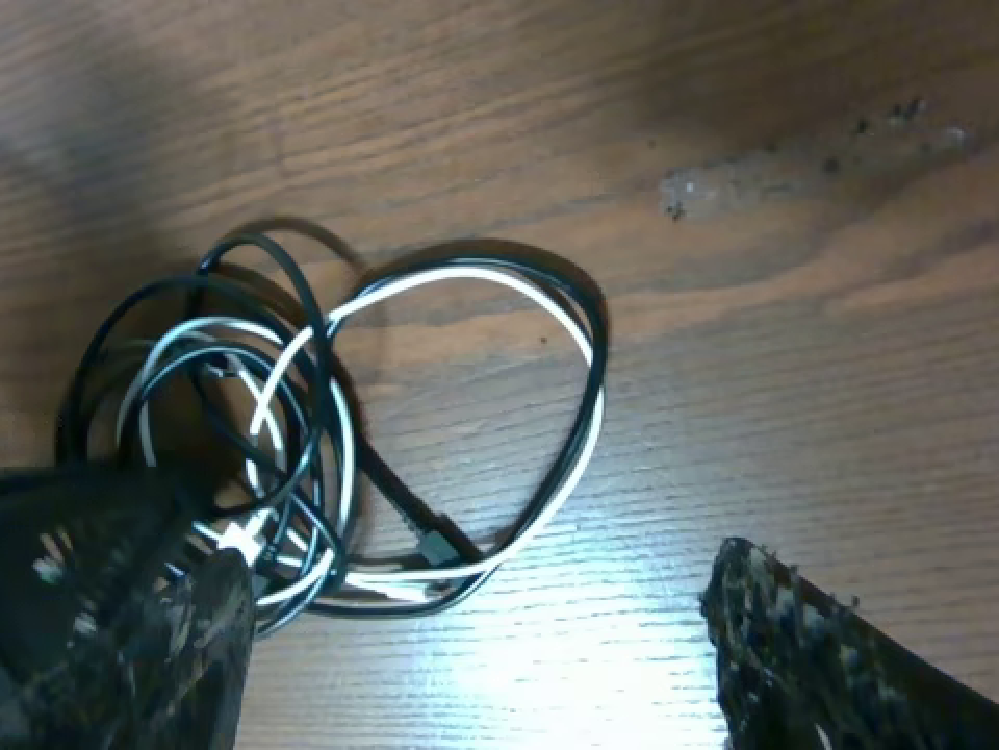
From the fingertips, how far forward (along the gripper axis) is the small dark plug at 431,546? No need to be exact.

5 inches

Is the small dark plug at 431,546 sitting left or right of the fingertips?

Left

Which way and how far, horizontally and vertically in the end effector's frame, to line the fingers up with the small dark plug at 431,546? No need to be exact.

Left by 1 inch and down by 3 inches

